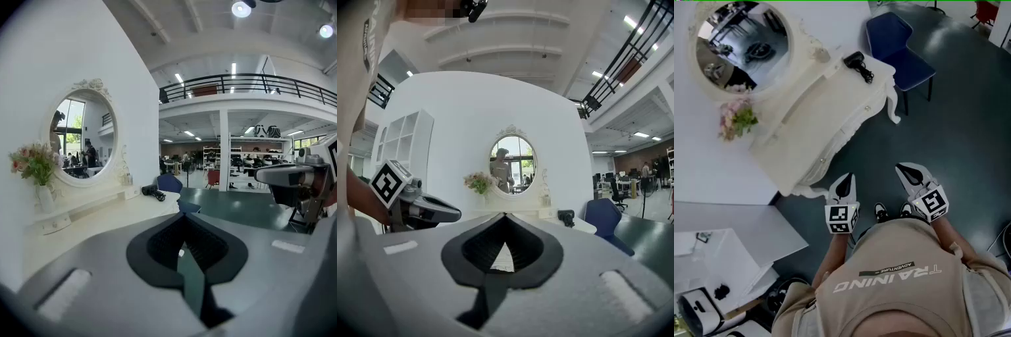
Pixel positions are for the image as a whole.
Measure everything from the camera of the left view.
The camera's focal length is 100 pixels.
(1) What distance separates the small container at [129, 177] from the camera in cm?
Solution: 75 centimetres
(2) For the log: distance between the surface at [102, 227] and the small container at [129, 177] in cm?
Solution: 42 centimetres
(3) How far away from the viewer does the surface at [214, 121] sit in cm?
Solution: 342 centimetres
